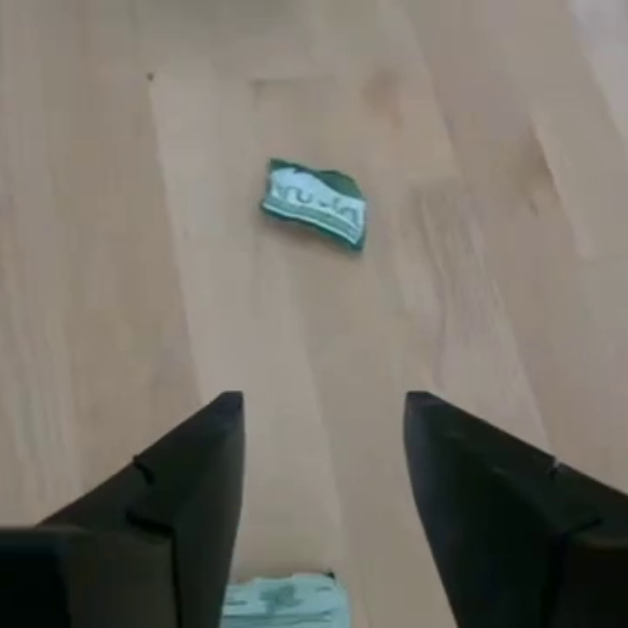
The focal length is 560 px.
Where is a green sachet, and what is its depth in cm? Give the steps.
Position in the image: (313, 197)
Edges: (269, 178), (366, 219)
Size in pixels = √((366 - 269)² + (219 - 178)²) = 105 px
Physical size ≈ 4.6 cm
Distance = focal length · physical size / size in pixels = 560 · 4.6 / 105 = 24.5 cm
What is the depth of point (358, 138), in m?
0.268
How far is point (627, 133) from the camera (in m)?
0.293
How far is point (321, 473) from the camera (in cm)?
22.1
